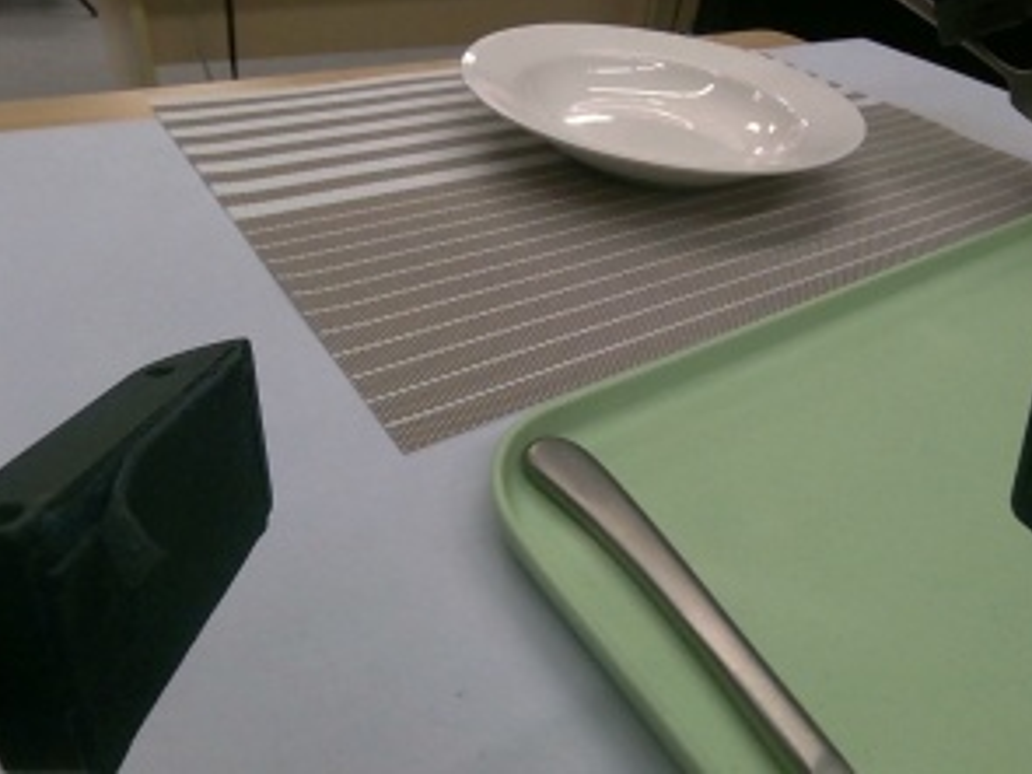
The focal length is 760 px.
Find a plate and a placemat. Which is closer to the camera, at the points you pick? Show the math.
Plate: pixel (676, 110), depth ≈ 45.7 cm
Placemat: pixel (495, 274), depth ≈ 30.3 cm
Depths: 30.3 < 45.7
Closer: placemat
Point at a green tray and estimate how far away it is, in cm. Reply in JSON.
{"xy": [809, 446], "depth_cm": 24.0}
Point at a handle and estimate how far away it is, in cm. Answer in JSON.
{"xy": [571, 478], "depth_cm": 20.7}
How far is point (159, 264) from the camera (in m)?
0.282
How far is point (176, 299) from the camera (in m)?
0.267
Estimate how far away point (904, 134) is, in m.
0.496
